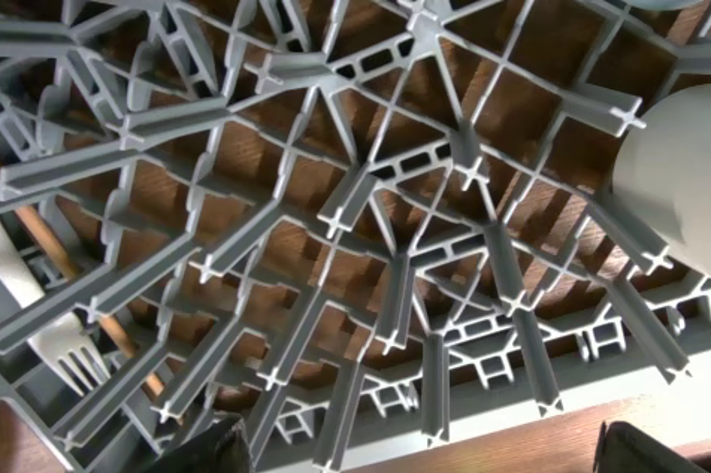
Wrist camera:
- Is the gripper to the left of the fork near (64, 349) in the image?
= no
- how far till the fingertips are even with the fork near (64, 349)
I need it in meters.
= 0.157
